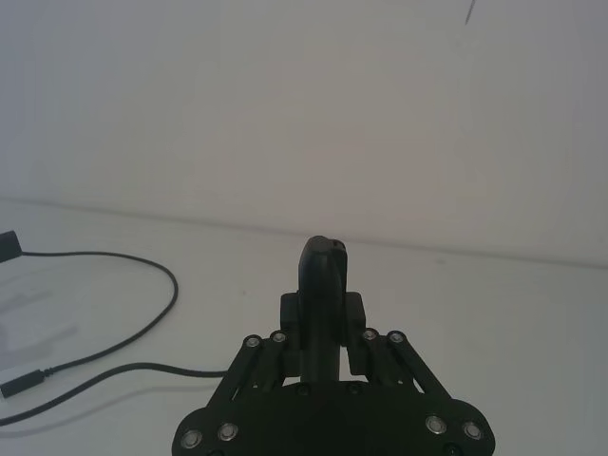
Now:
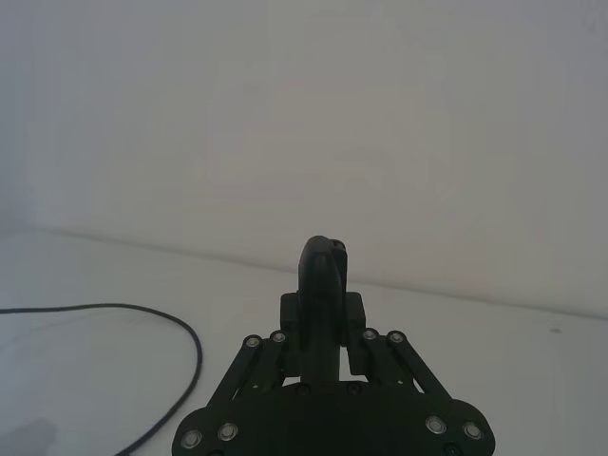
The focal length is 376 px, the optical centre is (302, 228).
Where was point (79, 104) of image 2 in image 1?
[62, 75]
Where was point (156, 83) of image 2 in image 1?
[137, 61]
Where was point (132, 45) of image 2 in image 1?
[117, 27]
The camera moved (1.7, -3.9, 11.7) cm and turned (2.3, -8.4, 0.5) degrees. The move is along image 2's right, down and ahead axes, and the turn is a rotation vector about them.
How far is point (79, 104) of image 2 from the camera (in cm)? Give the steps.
Same point in image 1: (62, 75)
Lens distortion: small
Corrected for the turn = (62, 75) rotated by (-2.3, 8.4, -0.5) degrees = (135, 105)
Disparity in x = 135 - 79 = 56 px
Pixels from centre = 135 - 302 = -167 px
Depth = (focal length * move right - pixels from centre * move ahead) / disparity = (376 * 1.7 - (-167) * 11.7) / 56 = (639.2 - (-1953.9)) / 56 = 2593.1 / 56 = 46.3 cm
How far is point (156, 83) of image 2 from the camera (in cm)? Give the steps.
Same point in image 1: (137, 61)
Lens distortion: small
Corrected for the turn = (137, 61) rotated by (-2.3, 8.4, -0.5) degrees = (200, 88)
Disparity in x = 200 - 156 = 44 px
Pixels from centre = 200 - 302 = -102 px
Depth = (focal length * move right - pixels from centre * move ahead) / disparity = (376 * 1.7 - (-102) * 11.7) / 44 = (639.2 - (-1193.4)) / 44 = 1832.6 / 44 = 41.6 cm
